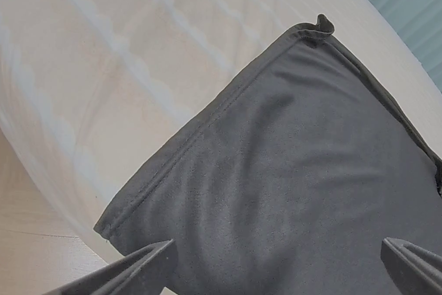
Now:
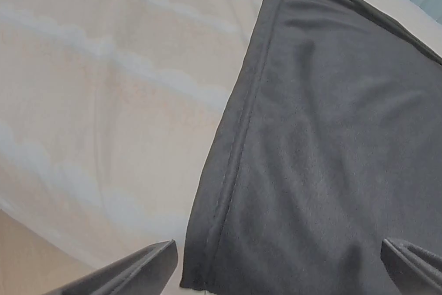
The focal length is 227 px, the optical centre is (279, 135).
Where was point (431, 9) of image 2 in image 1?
out of view
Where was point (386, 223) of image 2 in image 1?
[269, 265]
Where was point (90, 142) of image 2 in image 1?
[82, 111]
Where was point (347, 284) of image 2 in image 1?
[210, 292]
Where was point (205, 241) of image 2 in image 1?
[122, 208]
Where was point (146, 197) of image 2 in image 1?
[101, 164]
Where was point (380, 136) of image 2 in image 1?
[307, 195]
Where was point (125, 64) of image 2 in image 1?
[129, 65]
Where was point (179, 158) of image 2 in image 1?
[133, 148]
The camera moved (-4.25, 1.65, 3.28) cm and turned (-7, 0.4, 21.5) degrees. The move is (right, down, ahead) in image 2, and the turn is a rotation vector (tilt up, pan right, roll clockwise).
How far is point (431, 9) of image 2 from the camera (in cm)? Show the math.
Same point in image 1: out of view, so can't triangulate
Depth ≈ 138.4 cm
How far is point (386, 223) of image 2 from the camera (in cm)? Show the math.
Same point in image 1: (269, 265)
Lens distortion: too large to triangulate
Depth ≈ 12.6 cm
